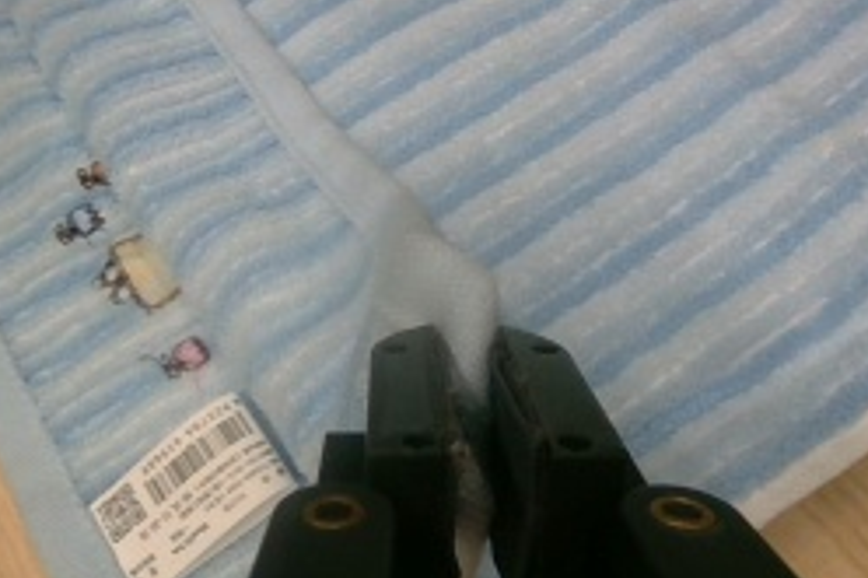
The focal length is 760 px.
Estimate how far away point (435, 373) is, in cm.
9.5
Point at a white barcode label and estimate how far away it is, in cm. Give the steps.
Position in the image: (204, 485)
Edge pixels: (114, 552), (265, 438)
Apparent size = sqrt((265 - 114)^2 + (552 - 438)^2) = 189 px
Real size ≈ 4.1 cm
Distance = focal length * real size / apparent size = 760 * 4.1 / 189 = 16.5 cm
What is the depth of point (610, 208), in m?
0.189
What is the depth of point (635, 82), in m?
0.204
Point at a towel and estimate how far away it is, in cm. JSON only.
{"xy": [680, 155], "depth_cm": 19.4}
